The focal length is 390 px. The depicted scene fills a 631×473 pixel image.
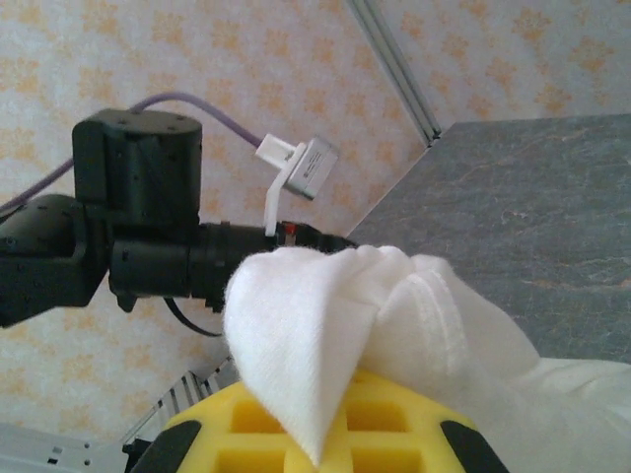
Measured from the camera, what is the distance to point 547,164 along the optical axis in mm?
567

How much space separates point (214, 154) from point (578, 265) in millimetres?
569

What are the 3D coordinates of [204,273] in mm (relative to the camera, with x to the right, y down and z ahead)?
(-76, 27, 256)

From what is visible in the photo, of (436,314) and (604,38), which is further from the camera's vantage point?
(604,38)

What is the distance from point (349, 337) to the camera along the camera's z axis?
0.238 feet

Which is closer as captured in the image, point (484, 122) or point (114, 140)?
point (114, 140)

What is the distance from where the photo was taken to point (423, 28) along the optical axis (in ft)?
2.29

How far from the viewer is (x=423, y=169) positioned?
0.76m

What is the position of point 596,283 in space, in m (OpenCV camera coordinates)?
(0.290, 0.052, 0.399)

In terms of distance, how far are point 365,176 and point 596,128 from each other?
16.48 inches

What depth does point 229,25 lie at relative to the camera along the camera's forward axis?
64.8cm

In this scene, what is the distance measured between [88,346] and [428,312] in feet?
2.36

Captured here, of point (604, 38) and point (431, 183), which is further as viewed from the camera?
point (431, 183)

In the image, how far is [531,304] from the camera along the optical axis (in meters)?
0.43

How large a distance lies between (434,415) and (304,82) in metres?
0.74

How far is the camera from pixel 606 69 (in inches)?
20.61

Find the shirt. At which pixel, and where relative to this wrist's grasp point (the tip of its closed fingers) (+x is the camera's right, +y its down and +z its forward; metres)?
[315, 305], offset (-0.001, -0.022, -0.022)

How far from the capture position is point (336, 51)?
74.9 cm
